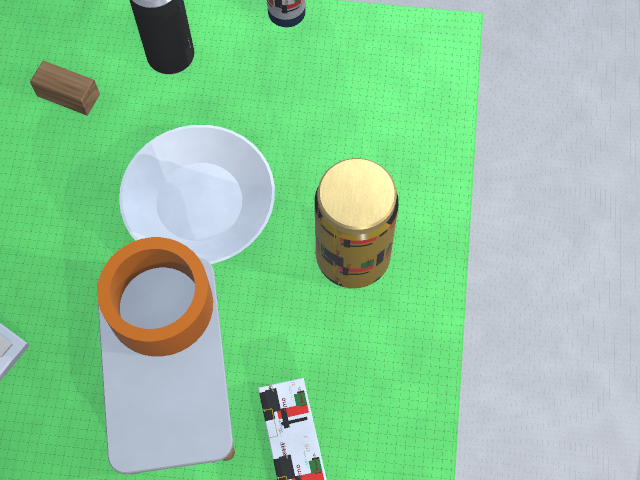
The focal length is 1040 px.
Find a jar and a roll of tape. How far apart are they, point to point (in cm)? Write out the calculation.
Jar: at (355, 222), depth ≈ 91.5 cm
Roll of tape: at (142, 262), depth ≈ 97.0 cm
Offset in the image plane ≈ 19.9 cm
Depth offset = 97.0 - 91.5 = 5.5 cm
Total distance = √(offset in the image plane² + depth offset²) = √(19.9² + 5.5²) = 20.6 cm
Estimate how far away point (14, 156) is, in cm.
111.3
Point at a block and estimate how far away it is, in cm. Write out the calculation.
Location: (65, 87)
Edge pixels: (34, 76), (96, 99)
Apparent size = √((96 - 34)² + (99 - 76)²) = 66 px
Physical size ≈ 6.8 cm
Depth = focal length · physical size / apparent size = 1040 · 6.8 / 66 = 107.2 cm
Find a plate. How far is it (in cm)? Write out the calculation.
Location: (198, 191)
Edge pixels: (127, 168), (271, 212)
Apparent size = √((271 - 127)² + (212 - 168)²) = 151 px
Physical size ≈ 15.7 cm
Depth = focal length · physical size / apparent size = 1040 · 15.7 / 151 = 108.1 cm
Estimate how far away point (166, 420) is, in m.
0.936
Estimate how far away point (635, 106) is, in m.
2.061
